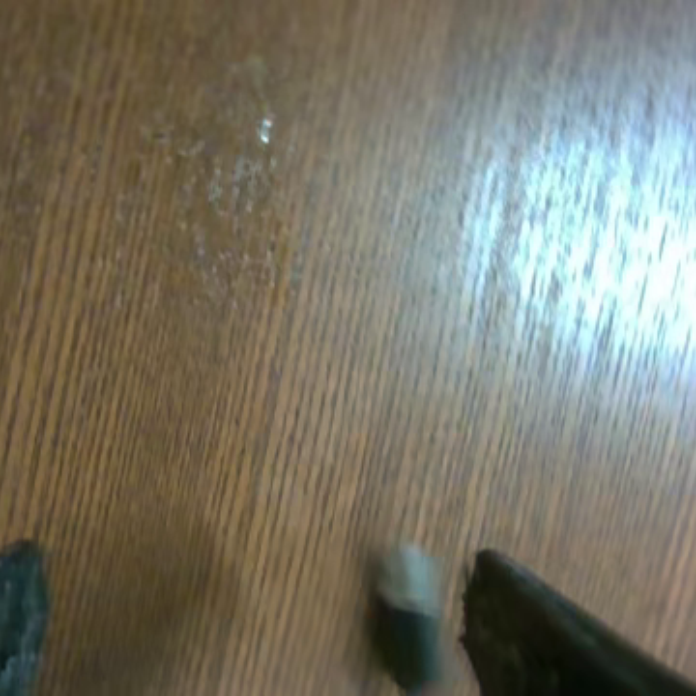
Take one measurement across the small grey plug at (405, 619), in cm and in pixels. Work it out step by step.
Real size: about 1.7 cm
Endpoints: (370, 620), (442, 618)
Size in the image = sqrt((442 - 370)^2 + (620 - 618)^2) = 72 px
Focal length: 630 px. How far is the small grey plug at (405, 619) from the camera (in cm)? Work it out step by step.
Distance = focal length * real size / size in the image = 630 * 1.7 / 72 = 14.9 cm
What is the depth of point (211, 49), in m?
0.136
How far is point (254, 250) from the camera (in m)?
0.138
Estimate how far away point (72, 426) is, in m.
0.133
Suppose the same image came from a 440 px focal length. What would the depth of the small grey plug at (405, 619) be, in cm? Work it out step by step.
Distance = focal length * real size / size in the image = 440 * 1.7 / 72 = 10.4 cm
